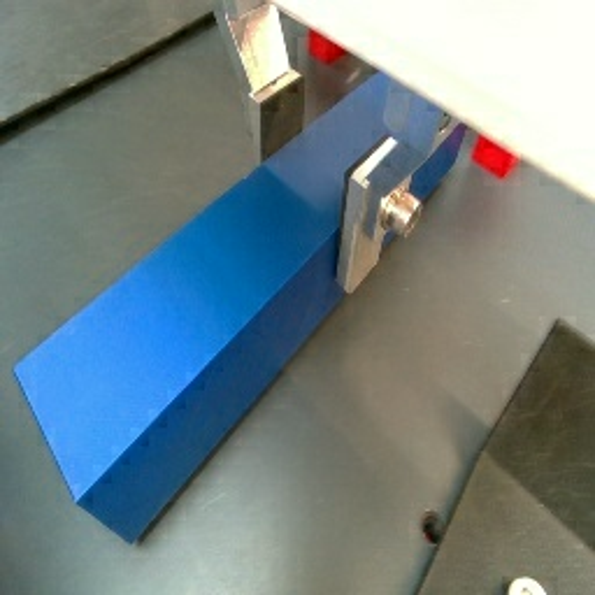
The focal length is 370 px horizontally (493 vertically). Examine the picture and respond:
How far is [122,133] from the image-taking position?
0.223 meters

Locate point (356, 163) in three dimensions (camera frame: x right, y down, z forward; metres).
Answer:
(0.023, -0.035, 0.125)

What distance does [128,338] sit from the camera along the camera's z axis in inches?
4.34

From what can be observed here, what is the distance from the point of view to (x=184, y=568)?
11.3 centimetres

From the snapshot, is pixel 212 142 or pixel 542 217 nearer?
pixel 542 217

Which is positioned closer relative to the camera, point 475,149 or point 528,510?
point 528,510

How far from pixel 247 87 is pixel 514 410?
130 mm

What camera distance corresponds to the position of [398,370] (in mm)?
146

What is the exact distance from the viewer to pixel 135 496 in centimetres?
10.9

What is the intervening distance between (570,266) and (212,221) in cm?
16.7

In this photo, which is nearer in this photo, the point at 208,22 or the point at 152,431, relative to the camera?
the point at 152,431

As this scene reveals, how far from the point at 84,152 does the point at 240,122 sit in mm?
93

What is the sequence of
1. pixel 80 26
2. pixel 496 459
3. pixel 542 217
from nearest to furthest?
pixel 496 459 → pixel 542 217 → pixel 80 26

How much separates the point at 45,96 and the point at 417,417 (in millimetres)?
255

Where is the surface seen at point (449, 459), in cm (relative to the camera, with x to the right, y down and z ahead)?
(5.7, 4.3, 12.9)

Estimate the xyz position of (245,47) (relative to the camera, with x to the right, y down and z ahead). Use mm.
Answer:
(-17, -71, 135)

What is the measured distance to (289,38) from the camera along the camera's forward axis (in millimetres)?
282

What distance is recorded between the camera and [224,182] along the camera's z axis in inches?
7.87

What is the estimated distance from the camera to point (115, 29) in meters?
0.247

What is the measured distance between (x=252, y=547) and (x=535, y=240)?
17.0cm

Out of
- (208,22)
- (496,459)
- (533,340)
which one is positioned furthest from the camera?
(208,22)

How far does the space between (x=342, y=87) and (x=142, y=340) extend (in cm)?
19.9

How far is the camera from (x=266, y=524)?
0.390 feet
